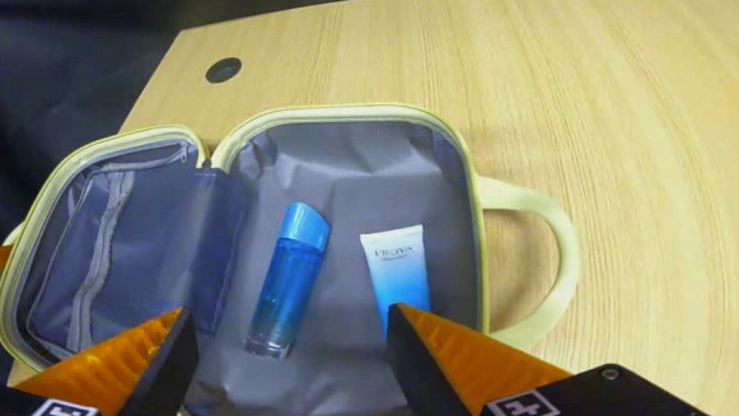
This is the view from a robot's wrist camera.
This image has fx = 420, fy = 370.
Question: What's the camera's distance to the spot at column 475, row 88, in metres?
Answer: 0.414

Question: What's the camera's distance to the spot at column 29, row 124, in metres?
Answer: 0.594

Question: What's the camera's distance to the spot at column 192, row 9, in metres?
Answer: 0.500

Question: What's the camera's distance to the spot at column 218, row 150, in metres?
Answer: 0.353

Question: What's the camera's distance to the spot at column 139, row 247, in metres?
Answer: 0.353

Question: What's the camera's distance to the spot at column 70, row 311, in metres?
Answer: 0.315

